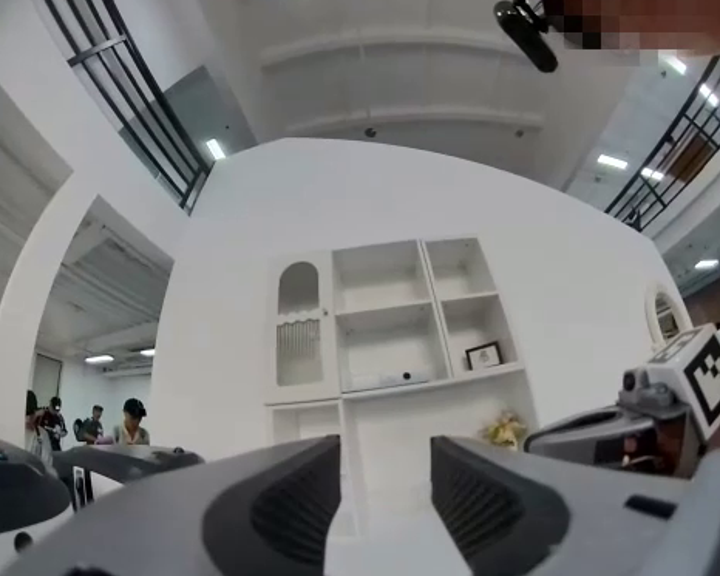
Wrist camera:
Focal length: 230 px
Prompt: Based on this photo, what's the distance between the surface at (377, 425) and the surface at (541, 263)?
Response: 1.29 m

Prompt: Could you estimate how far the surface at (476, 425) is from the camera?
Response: 0.81 m

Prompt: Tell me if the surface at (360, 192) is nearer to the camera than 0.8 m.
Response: no

